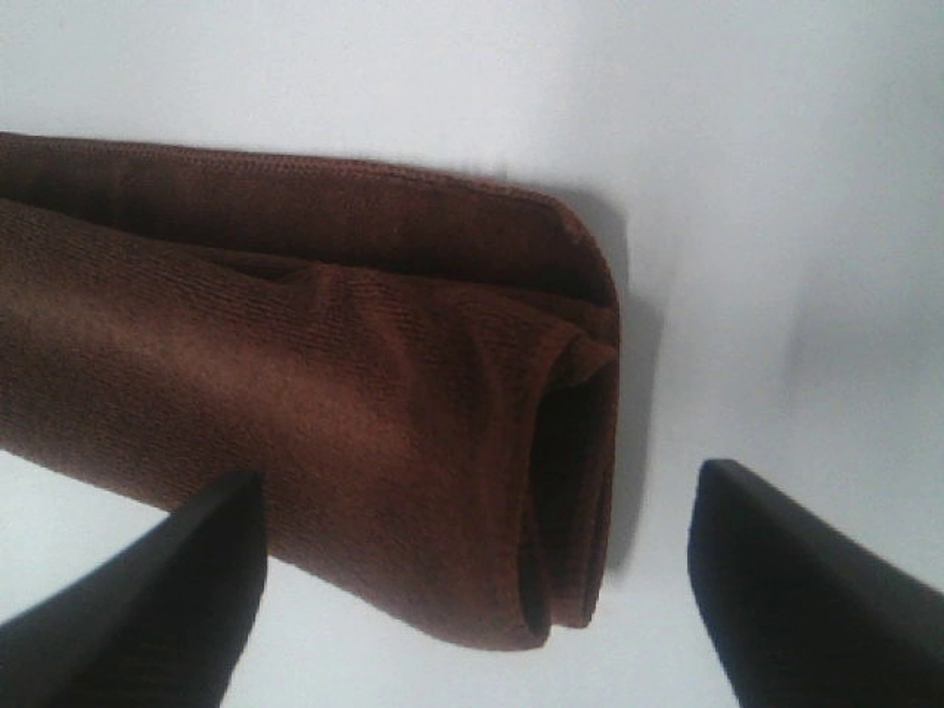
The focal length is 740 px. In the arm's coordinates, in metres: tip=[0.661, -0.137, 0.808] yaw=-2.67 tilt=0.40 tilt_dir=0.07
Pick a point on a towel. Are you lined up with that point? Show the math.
Towel: at (388, 338)
Spot straight below the gripper: (553, 419)
Error right in the image ≈ -0.035 m
Error up in the image ≈ 0.019 m
Image right, in the arm's axes = (cos(yaw), sin(yaw)) = (cos(-2.67), sin(-2.67)) = (-0.891, -0.454)
Image up, in the arm's axes = (-sin(yaw), cos(yaw)) = (0.454, -0.891)
Move = error right × image right + error up × image up = -0.035 × (-0.891, -0.454) + 0.019 × (0.454, -0.891) = (0.040, -0.001) m
Goal = tip + move = (0.661, -0.137) + (0.040, -0.001) = (0.701, -0.138) m
Length of the move = √(0.040² + (-0.001)²) = 0.040 m
Lined up (within 0.02 m)? 0.040 ≥ 0.02, so no
